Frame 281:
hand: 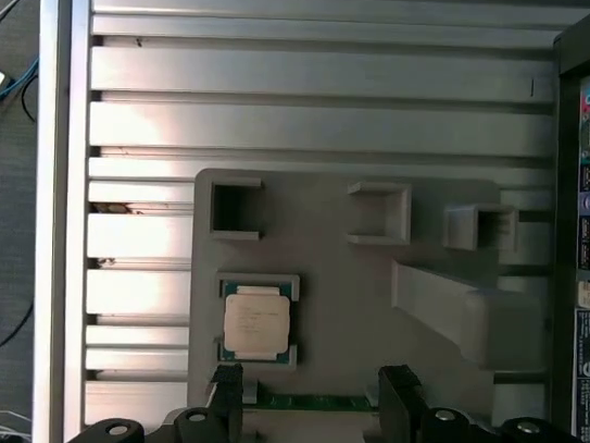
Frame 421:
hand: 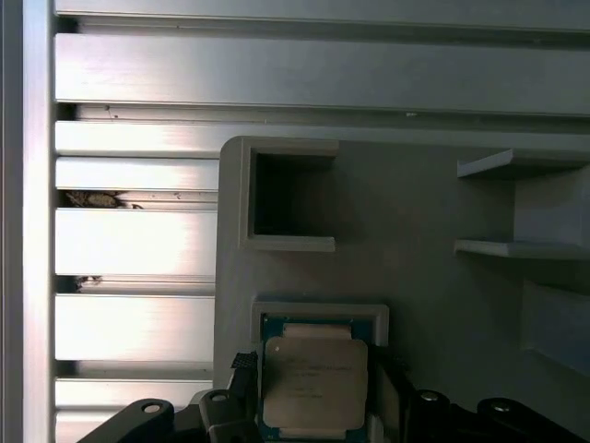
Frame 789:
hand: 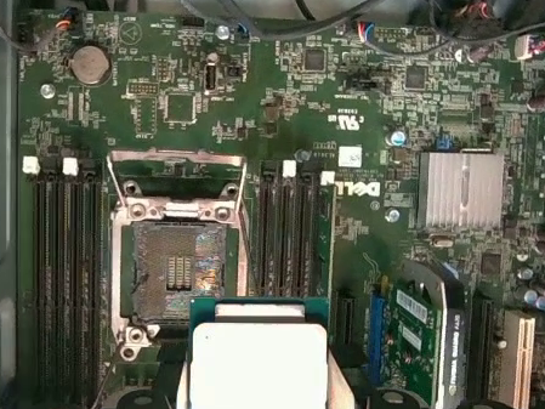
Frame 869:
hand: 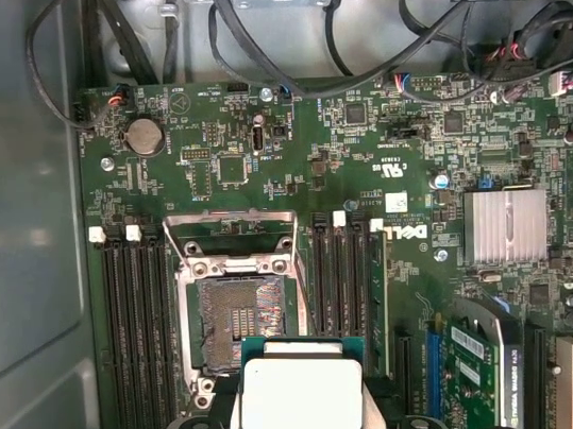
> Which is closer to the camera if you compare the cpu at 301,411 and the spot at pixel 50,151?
the cpu at 301,411
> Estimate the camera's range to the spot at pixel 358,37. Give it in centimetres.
~26.4 cm
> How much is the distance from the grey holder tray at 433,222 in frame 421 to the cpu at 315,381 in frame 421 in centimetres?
~8.6 cm
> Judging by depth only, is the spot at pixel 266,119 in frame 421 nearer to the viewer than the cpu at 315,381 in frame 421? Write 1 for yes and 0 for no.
0
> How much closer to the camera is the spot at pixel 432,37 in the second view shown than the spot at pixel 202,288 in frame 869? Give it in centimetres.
7.9 cm
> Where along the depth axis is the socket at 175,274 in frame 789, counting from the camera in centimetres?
~27.1 cm
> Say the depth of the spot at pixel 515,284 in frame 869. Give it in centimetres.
~25.9 cm
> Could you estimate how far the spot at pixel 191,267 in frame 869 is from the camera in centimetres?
~24.4 cm
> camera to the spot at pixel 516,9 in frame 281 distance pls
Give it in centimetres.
~31.3 cm
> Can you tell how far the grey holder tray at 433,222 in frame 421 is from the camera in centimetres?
~16.4 cm
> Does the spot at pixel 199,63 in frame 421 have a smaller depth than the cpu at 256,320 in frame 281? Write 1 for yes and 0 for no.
1
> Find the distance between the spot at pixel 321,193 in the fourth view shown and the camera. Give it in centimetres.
~25.3 cm
